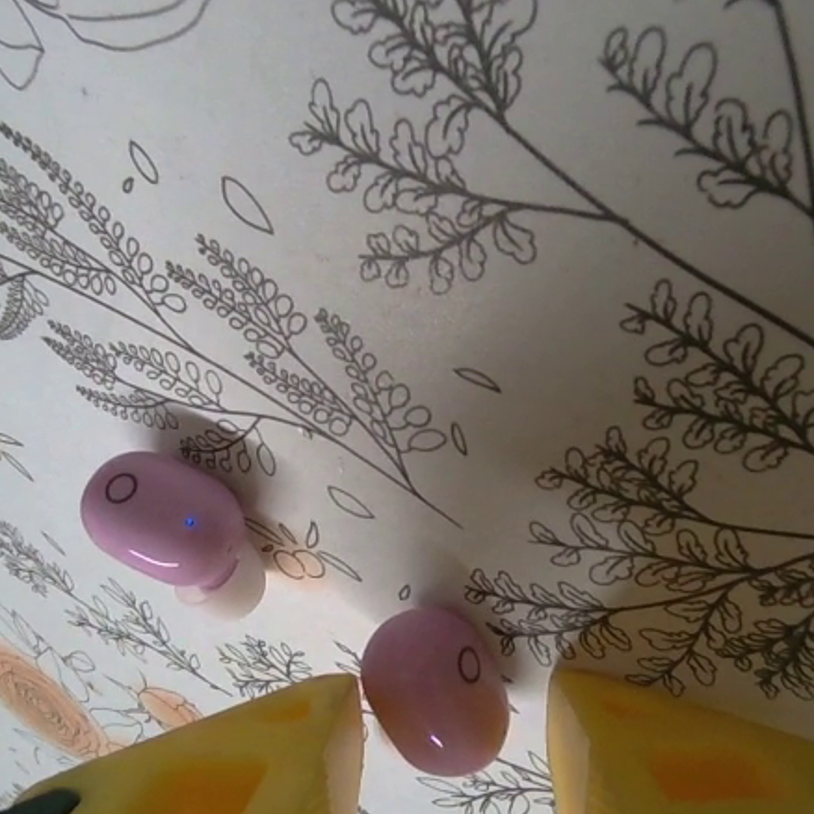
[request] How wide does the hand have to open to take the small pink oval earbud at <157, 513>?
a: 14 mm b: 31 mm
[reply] a: 14 mm
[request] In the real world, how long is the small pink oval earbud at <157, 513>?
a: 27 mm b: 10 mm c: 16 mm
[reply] a: 27 mm
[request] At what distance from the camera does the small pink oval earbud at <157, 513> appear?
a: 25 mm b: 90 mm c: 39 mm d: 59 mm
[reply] b: 90 mm
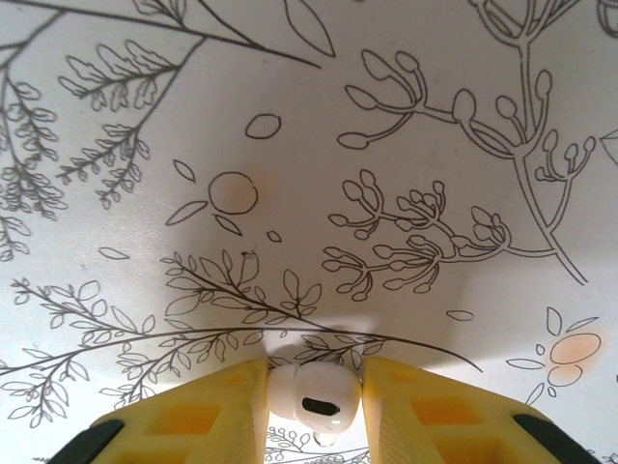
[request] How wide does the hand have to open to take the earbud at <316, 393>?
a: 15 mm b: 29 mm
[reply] a: 15 mm
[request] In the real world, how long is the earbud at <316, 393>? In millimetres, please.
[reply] 22 mm
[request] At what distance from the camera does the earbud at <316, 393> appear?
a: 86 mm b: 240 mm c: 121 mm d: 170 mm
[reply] a: 86 mm
